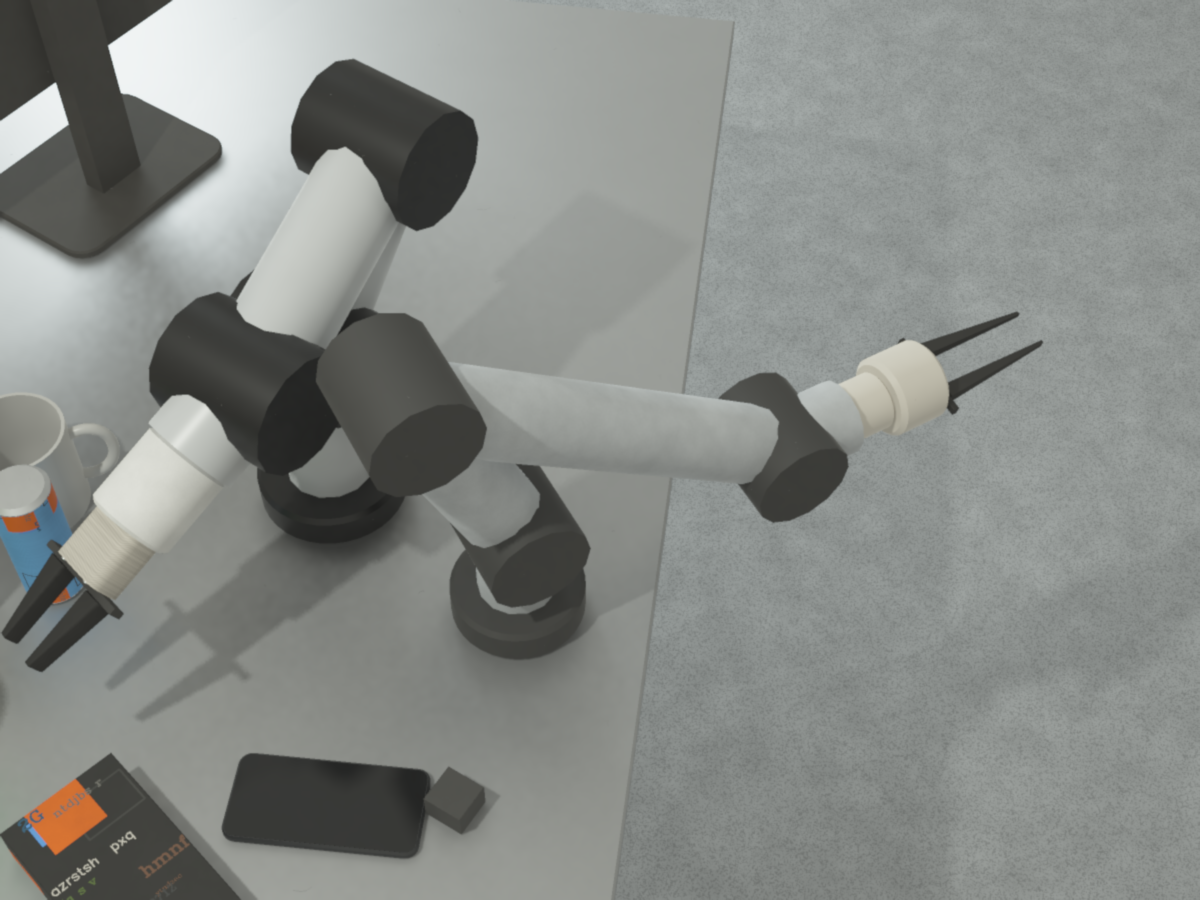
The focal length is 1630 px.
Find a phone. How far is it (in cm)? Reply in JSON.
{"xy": [327, 805], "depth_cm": 127.9}
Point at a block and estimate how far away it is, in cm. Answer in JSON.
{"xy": [454, 800], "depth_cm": 126.4}
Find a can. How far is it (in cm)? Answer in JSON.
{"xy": [32, 523], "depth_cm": 131.6}
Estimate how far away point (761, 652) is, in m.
2.319
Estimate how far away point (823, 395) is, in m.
1.399
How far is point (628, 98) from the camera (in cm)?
184.4
